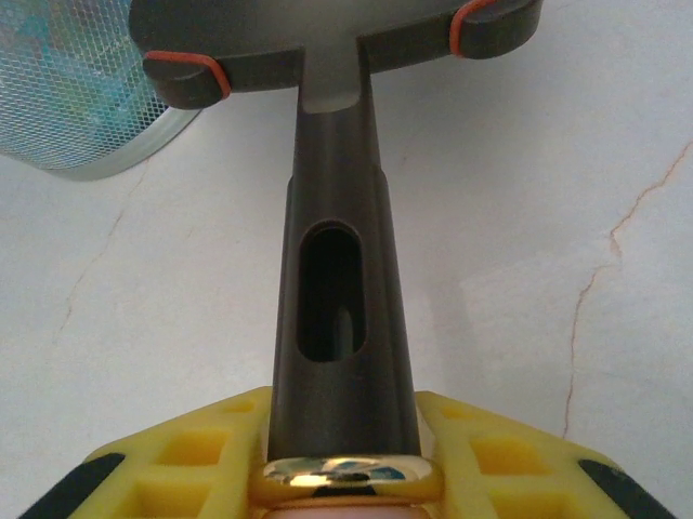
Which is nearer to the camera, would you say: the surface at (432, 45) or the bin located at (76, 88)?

The surface at (432, 45) is closer to the camera.

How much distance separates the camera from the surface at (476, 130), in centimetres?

About 19.0 centimetres.

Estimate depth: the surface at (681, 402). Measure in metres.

That's 0.135 metres.

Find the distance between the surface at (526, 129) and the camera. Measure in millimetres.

That's 181 millimetres.

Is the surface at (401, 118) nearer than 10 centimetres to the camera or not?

No

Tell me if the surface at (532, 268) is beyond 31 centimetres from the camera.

No

